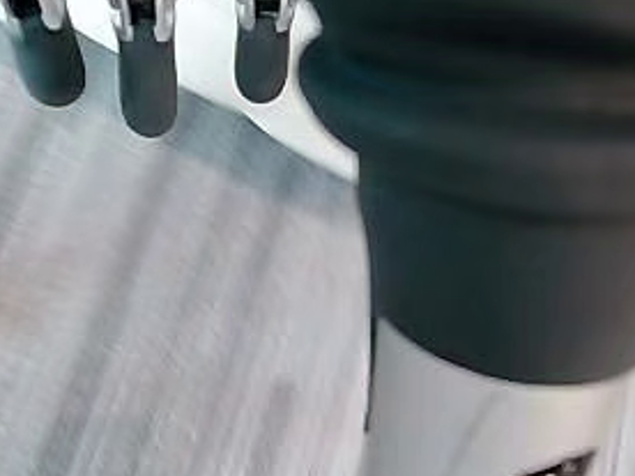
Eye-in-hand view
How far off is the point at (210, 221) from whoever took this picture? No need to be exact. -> 65 cm
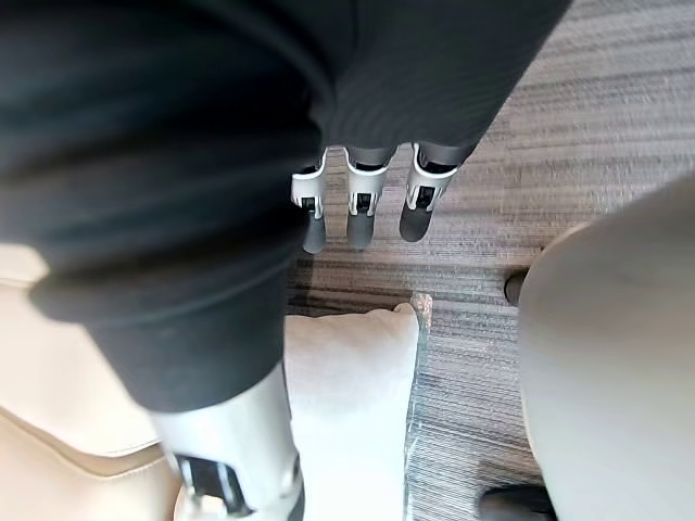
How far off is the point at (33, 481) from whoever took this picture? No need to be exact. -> 37 cm
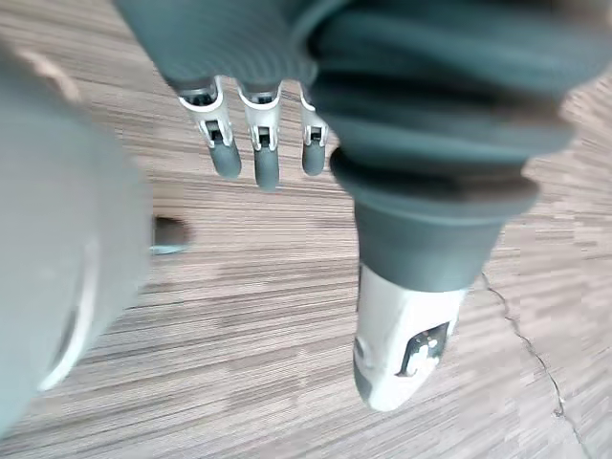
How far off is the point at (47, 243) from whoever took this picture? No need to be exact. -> 15 cm
